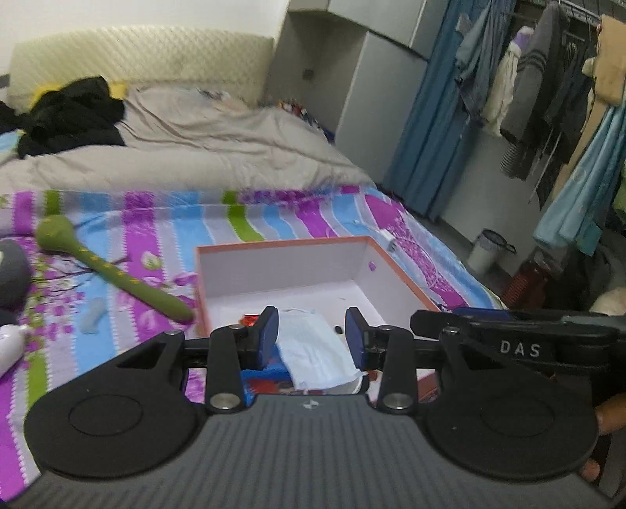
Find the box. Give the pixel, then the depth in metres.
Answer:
(274, 255), 0.508 metres

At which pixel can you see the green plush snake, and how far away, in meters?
[114, 274], 0.446 meters

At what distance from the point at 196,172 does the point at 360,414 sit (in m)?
0.752

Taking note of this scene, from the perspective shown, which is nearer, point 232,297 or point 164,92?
point 232,297

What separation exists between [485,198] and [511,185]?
26.2cm

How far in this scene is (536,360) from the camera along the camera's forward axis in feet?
0.355

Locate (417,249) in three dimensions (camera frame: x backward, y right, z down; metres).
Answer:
(-0.795, 0.298, 0.013)

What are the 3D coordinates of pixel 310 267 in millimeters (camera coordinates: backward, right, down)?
(-563, -3, 42)

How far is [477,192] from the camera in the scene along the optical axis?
2084 millimetres

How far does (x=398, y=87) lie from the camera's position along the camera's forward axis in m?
1.982

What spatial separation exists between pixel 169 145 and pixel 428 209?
6.940ft

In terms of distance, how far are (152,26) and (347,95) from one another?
1400mm

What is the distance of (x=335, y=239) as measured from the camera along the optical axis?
55.2cm

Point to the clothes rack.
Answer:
(548,98)

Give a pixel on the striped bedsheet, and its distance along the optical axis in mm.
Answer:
(157, 219), 612 mm

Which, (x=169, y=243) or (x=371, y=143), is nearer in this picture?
(x=169, y=243)

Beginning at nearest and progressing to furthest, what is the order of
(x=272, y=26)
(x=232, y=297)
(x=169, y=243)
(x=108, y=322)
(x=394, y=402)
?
(x=394, y=402) → (x=108, y=322) → (x=232, y=297) → (x=169, y=243) → (x=272, y=26)

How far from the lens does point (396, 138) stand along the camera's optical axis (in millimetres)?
2350

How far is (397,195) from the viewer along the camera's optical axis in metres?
2.580

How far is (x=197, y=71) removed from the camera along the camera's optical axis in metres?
1.543

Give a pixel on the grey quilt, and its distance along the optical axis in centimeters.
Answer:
[196,157], 73.9 centimeters

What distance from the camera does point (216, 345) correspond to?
86 mm
